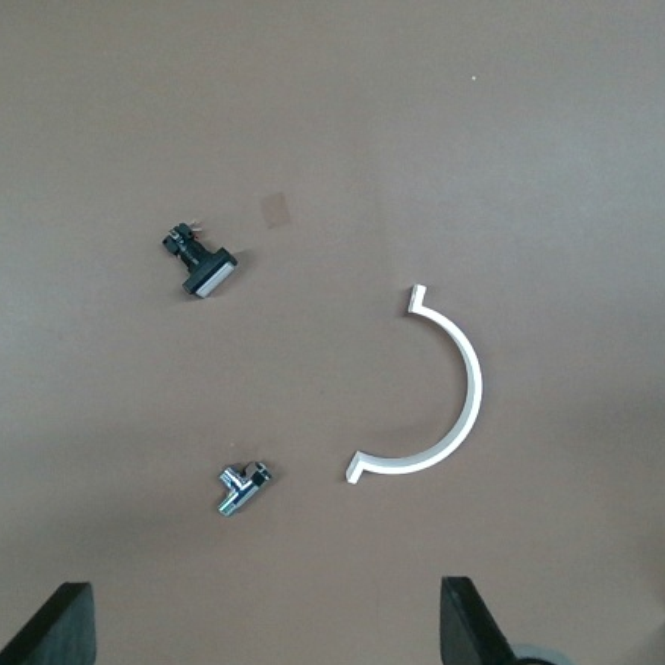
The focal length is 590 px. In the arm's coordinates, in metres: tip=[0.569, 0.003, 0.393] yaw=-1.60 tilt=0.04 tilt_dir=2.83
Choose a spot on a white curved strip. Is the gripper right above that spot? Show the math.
White curved strip: at (445, 447)
Going straight down, the gripper lands at: (300, 384)
Offset right in the image ≈ 0.135 m
Offset up in the image ≈ -0.060 m
Image right, in the arm's axes = (cos(yaw), sin(yaw)) = (cos(-1.60), sin(-1.60)) = (-0.029, -1.000)
Image up, in the arm's axes = (-sin(yaw), cos(yaw)) = (1.000, -0.029)
Move = offset right × image right + offset up × image up = 0.135 × (-0.029, -1.000) + (-0.060) × (1.000, -0.029) = (-0.064, -0.133) m
Goal = tip + move = (0.569, 0.003) + (-0.064, -0.133) = (0.505, -0.130) m
Length of the move = √((-0.064)² + (-0.133)²) = 0.148 m
Lined up (within 0.02 m)? 0.148 ≥ 0.02, so no
